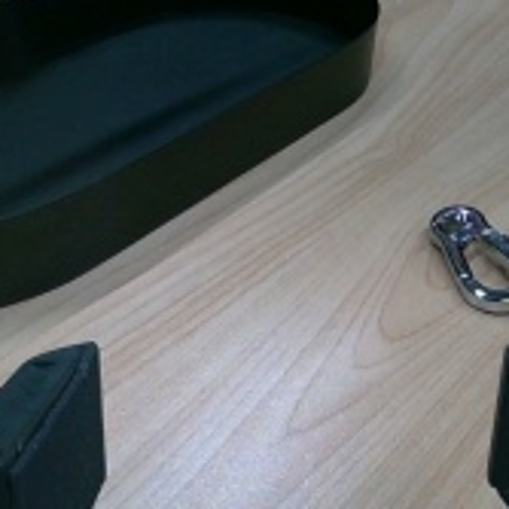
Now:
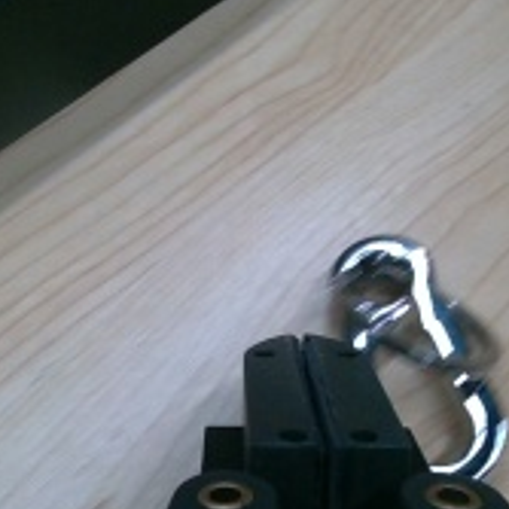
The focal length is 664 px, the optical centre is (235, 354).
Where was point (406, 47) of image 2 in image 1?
[437, 139]
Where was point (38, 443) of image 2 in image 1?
[290, 303]
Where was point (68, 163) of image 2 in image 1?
[264, 191]
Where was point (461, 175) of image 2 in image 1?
[483, 190]
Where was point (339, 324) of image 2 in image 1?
[437, 251]
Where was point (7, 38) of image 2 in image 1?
[240, 123]
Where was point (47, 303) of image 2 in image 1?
[274, 248]
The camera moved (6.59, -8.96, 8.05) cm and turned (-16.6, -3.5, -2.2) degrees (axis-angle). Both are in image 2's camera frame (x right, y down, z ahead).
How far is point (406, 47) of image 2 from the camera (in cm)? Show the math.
Match in image 1: (437, 139)
Lens distortion: small
Corrected for the turn = (437, 139) rotated by (16.6, 3.5, 2.2) degrees = (532, -101)
Disparity in y = -101 - 47 = -148 px
Pixels from centre = -101 - 354 = -455 px
Depth = (focal length × move down - pixels from centre × move ahead) / disparity = (664 × (-8.96) - (-455) × 8.05) / (-148) = (-5949.44 - (-3662.75)) / (-148) = -2286.69 / (-148) = 15.5 cm
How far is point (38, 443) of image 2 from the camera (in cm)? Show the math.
Match in image 1: (290, 303)
Lens distortion: small
Corrected for the turn = (290, 303) rotated by (16.6, 3.5, 2.2) degrees = (342, 101)
Disparity in y = 101 - 443 = -342 px
Pixels from centre = 101 - 354 = -253 px
Depth = (focal length × move down - pixels from centre × move ahead) / disparity = (664 × (-8.96) - (-253) × 8.05) / (-342) = (-5949.44 - (-2036.65)) / (-342) = -3912.79 / (-342) = 11.4 cm
